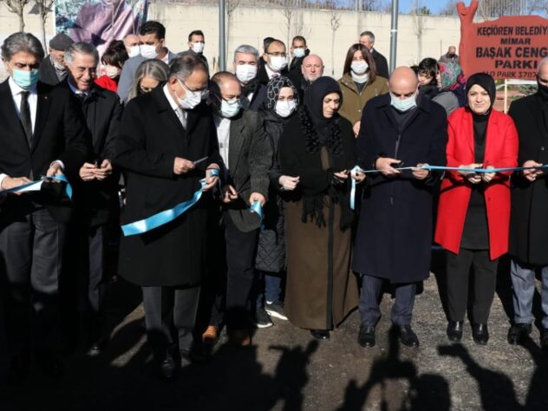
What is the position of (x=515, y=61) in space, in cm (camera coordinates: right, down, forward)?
(335, -201, 892)

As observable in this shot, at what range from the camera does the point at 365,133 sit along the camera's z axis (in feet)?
17.1

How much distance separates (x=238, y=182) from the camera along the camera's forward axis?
5284 millimetres

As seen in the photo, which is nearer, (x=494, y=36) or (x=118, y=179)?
(x=118, y=179)

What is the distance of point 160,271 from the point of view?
4674mm

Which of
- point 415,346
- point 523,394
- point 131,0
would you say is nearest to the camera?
point 523,394

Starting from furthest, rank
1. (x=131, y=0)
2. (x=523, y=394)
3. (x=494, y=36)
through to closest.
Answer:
(x=131, y=0)
(x=494, y=36)
(x=523, y=394)

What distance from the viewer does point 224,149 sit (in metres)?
5.31

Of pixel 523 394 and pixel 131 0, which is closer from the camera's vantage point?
pixel 523 394

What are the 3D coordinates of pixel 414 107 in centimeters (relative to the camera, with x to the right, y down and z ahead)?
(108, -75, 502)

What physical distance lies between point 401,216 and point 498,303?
179 centimetres

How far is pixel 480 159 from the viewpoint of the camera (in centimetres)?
501

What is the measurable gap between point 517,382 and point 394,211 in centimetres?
152

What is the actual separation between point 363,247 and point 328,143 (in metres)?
0.86

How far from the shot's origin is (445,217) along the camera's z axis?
203 inches

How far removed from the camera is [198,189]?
473cm

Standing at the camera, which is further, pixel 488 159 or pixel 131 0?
pixel 131 0

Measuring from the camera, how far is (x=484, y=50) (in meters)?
9.22

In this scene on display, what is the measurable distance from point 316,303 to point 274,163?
1169 millimetres

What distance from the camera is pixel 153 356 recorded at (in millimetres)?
4981

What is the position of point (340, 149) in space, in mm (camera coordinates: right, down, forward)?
(513, -432, 5099)

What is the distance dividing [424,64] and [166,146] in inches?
186

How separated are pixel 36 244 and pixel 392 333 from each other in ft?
9.17
